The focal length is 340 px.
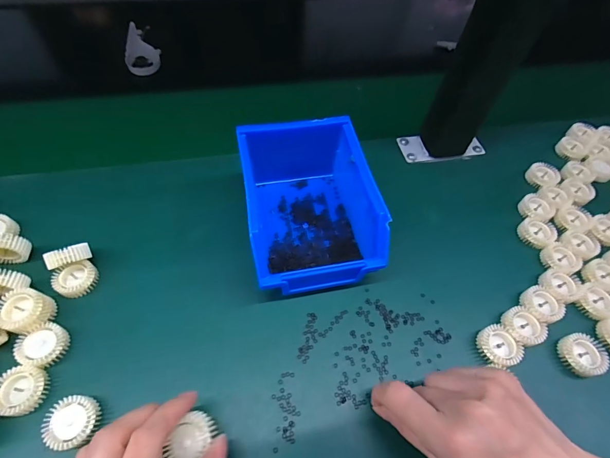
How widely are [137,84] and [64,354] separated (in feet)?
6.255

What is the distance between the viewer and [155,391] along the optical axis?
254 millimetres

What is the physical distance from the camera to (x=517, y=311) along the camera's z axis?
28.2 cm

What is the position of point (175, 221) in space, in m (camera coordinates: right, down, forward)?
(-0.128, -0.007, 0.331)

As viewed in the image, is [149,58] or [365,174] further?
[149,58]

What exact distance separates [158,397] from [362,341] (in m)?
0.162

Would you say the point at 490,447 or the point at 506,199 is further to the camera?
the point at 506,199

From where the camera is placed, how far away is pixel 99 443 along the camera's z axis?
0.568 feet

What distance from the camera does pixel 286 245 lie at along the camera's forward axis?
313 millimetres

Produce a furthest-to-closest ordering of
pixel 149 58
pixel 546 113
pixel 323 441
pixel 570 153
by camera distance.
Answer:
1. pixel 546 113
2. pixel 149 58
3. pixel 570 153
4. pixel 323 441

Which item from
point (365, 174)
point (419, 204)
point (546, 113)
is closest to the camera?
point (365, 174)

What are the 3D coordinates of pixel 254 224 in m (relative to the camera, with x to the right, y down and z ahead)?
(-0.037, -0.004, 0.248)

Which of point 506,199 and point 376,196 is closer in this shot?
point 376,196

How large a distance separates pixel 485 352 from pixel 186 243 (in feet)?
0.909

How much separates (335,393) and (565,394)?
0.186 m

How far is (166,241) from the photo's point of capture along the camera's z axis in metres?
0.324

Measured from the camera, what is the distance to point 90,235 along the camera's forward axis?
1.051ft

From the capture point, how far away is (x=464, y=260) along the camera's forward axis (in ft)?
1.054

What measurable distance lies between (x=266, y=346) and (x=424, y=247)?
174mm

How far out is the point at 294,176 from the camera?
35.6 cm

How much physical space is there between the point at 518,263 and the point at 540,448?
0.186 m

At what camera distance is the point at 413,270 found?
31.1cm

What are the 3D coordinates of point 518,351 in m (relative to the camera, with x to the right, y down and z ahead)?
(0.168, 0.097, 0.265)
